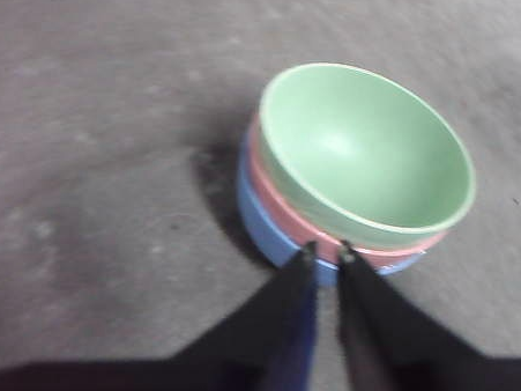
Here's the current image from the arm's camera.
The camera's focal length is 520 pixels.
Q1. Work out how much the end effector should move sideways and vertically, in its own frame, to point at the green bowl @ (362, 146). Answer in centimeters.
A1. It's 2.8cm right and 7.3cm down in the gripper's frame.

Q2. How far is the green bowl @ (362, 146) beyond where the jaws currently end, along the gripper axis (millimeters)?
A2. The green bowl @ (362, 146) is 286mm ahead.

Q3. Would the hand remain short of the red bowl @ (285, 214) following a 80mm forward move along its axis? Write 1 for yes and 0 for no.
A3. 1

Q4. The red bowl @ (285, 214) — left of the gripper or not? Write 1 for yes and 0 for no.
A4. 1

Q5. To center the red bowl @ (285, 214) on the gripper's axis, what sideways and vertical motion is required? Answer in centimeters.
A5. Aligning the claw with the red bowl @ (285, 214) in the gripper's own frame takes 2.4cm left and 7.0cm down.

